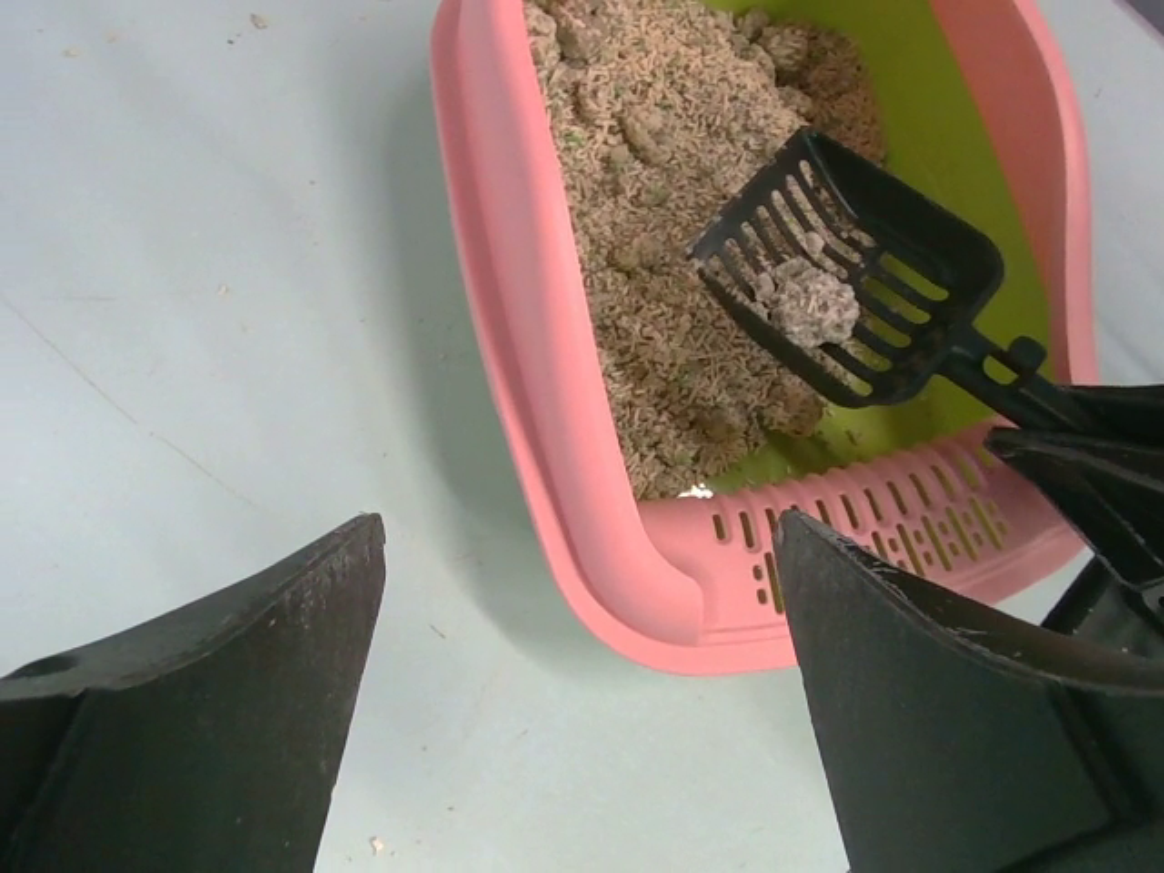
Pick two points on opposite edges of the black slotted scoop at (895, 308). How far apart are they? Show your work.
Physical size ≈ 16.3 cm
Edge pixels: (744, 189), (1049, 430)
Size in the image = sqrt((1049 - 744)^2 + (430 - 189)^2) = 389 px
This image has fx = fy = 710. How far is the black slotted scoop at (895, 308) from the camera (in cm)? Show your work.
Distance from the camera = focal length * physical size / size in the image = 710 * 16.3 / 389 = 29.8 cm
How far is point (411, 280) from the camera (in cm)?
39.0
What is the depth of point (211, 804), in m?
0.082
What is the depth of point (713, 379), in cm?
37.9
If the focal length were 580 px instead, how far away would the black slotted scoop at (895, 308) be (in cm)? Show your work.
Distance from the camera = focal length * physical size / size in the image = 580 * 16.3 / 389 = 24.3 cm
